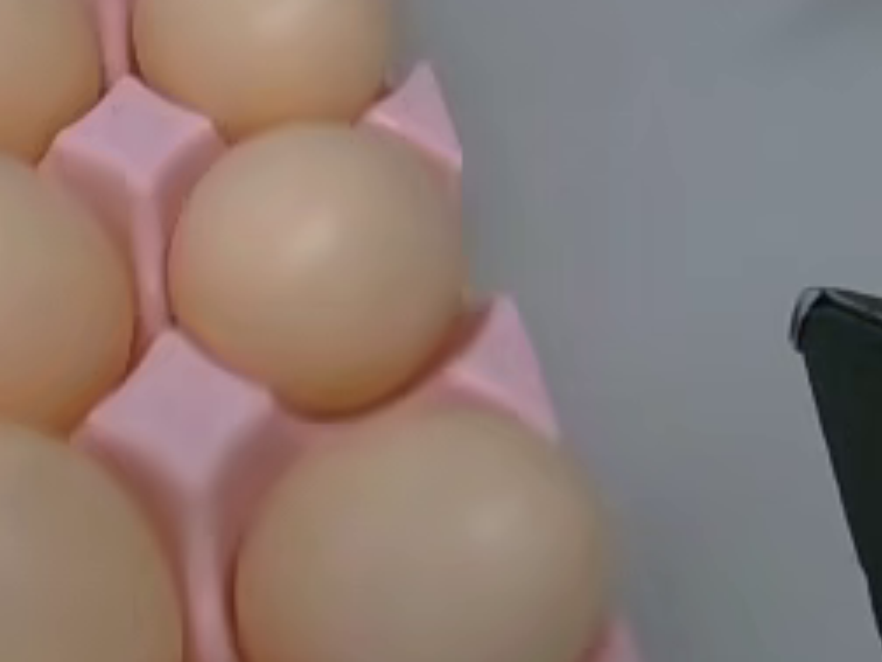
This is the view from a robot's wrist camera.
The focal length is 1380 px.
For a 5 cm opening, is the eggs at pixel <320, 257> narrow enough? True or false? true
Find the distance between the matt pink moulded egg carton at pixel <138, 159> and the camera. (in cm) 19.9
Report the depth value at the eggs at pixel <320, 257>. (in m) 0.173
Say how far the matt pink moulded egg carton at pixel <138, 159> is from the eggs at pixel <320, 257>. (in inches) 1.5
